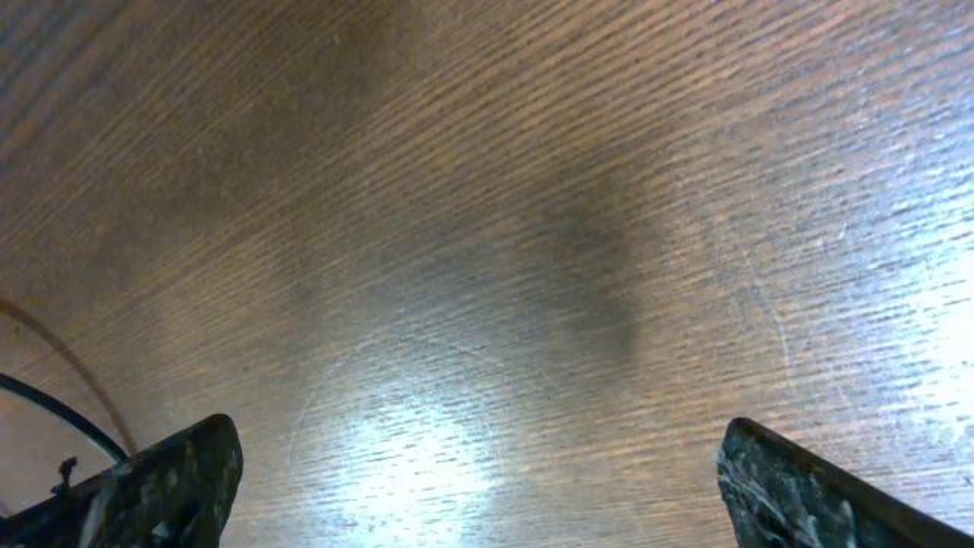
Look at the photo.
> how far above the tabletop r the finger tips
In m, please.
I'd estimate 0.048 m.
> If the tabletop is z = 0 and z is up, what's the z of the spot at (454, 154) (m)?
Its height is 0.000 m.
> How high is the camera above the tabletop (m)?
It's 0.120 m up.
